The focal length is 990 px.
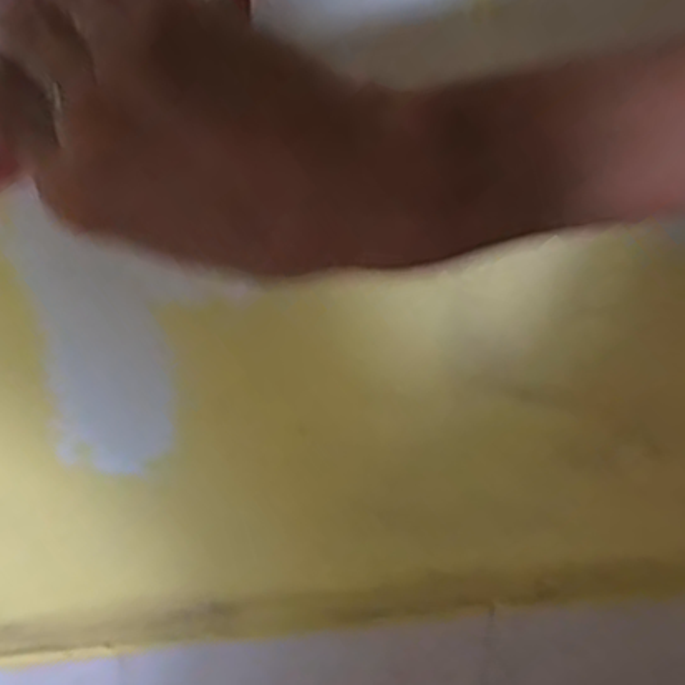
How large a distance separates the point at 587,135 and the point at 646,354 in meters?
0.254

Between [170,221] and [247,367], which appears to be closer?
[170,221]

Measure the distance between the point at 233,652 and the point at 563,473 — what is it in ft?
0.650

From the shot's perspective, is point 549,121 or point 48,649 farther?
point 48,649

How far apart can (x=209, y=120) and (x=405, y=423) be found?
250 mm

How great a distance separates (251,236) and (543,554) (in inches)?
12.66

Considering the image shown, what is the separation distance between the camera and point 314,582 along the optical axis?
51.4cm

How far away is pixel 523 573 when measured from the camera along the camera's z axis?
0.541 metres

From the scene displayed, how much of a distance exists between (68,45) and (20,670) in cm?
31.9

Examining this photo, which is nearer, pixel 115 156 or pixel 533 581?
pixel 115 156

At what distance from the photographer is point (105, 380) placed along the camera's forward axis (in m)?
0.445

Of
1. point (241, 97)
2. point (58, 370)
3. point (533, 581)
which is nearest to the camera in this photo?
point (241, 97)

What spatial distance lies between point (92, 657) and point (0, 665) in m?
0.045

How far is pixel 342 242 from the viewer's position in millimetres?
289

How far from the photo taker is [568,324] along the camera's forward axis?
1.640 feet

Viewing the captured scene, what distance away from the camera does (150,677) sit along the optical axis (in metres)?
0.510

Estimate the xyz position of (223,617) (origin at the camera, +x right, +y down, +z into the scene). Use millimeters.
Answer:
(-62, 142, 505)

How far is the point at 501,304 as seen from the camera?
1.602ft

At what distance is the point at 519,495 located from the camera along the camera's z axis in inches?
20.44

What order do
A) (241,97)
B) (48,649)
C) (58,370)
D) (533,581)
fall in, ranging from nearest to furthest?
(241,97)
(58,370)
(48,649)
(533,581)

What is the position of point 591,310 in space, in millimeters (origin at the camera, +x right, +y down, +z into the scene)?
(124, -16, 500)

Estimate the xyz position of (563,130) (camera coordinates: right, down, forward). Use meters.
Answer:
(0.062, -0.060, 0.284)

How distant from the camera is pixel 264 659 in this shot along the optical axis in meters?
0.525
